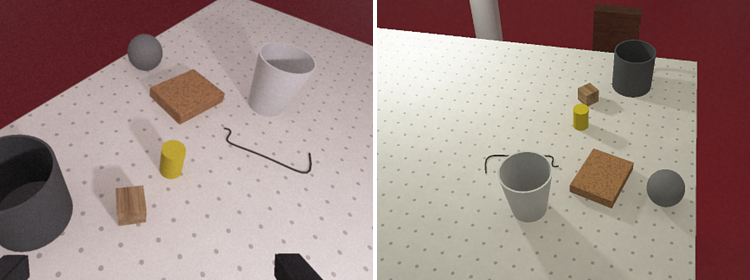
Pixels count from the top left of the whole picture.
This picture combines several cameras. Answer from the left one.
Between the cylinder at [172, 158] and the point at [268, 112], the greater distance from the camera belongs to the point at [268, 112].
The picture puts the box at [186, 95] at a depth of 18 inches.
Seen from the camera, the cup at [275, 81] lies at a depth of 17 inches.
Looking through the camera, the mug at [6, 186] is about 13 inches away.
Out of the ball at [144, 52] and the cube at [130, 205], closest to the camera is the cube.
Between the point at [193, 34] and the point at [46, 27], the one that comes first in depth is the point at [193, 34].
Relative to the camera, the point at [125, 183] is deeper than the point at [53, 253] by 3 inches.
